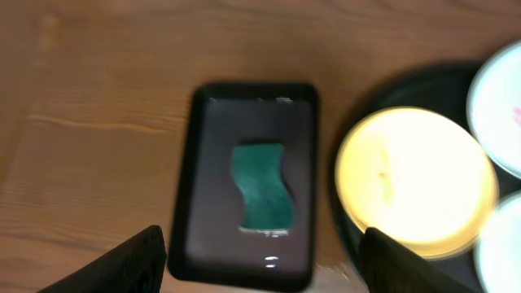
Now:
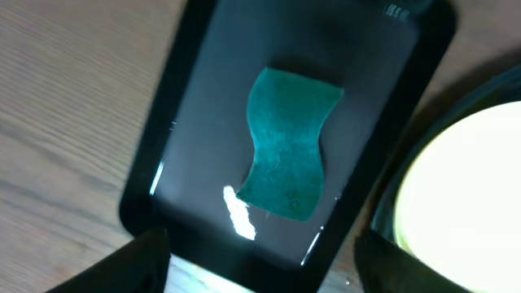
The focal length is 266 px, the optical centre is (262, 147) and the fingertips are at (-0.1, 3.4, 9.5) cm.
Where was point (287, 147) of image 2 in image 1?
[261, 185]
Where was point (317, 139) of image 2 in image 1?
[278, 176]
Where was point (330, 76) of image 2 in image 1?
[271, 140]
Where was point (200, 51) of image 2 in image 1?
[198, 151]
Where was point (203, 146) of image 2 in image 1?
[213, 207]
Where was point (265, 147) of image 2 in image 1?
[249, 190]
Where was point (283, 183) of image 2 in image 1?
[266, 208]
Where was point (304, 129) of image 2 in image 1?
[267, 172]
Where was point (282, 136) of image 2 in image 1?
[256, 180]
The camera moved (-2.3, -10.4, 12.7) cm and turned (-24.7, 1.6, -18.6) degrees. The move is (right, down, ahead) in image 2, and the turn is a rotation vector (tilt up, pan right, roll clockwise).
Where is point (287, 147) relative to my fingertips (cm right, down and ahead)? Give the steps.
Match in image 1: (261, 185)
Lens distortion: small
Corrected for the turn = (261, 185) rotated by (24.7, -1.6, 18.6) degrees = (260, 66)
Shift in y = 66 − 147 = -81 px
Pixels from centre = 66 − 147 = -81 px
Depth = (focal length × move down − pixels from centre × move ahead) / shift = (266 × (-10.4) − (-81) × 12.7) / (-81) = (-2766.4 − (-1028.7)) / (-81) = -1737.7 / (-81) = 21.5 cm
Right of the camera = (x − centre x) × depth / focal length = (287 − 262) × 21.5 / 266 = 2.0 cm
Down from the camera = (y − centre y) × depth / focal length = (147 − 147) × 21.5 / 266 = 0.0 cm
From the fingertips = (right, down, depth) − fingertips = (2.0, 0.0, 21.5) − (-0.1, 3.4, 9.5) = (2.1, -3.4, 12.0) cm
Between the fingers? no
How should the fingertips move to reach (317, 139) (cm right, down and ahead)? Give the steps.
Match in image 1: (278, 176)
Lens distortion: small
Corrected for the turn = (278, 176) rotated by (24.7, -1.6, 18.6) degrees = (280, 63)
Shift in y = 63 − 139 = -76 px
Pixels from centre = 63 − 147 = -84 px
Depth = (focal length × move down − pixels from centre × move ahead) / shift = (266 × (-10.4) − (-84) × 12.7) / (-76) = (-2766.4 − (-1066.8)) / (-76) = -1699.6 / (-76) = 22.4 cm
Right of the camera = (x − centre x) × depth / focal length = (317 − 262) × 22.4 / 266 = 4.6 cm
Down from the camera = (y − centre y) × depth / focal length = (139 − 147) × 22.4 / 266 = -0.7 cm
From the fingertips = (right, down, depth) − fingertips = (4.6, -0.7, 22.4) − (-0.1, 3.4, 9.5) = (4.7, -4.1, 12.9) cm
Between the fingers? no
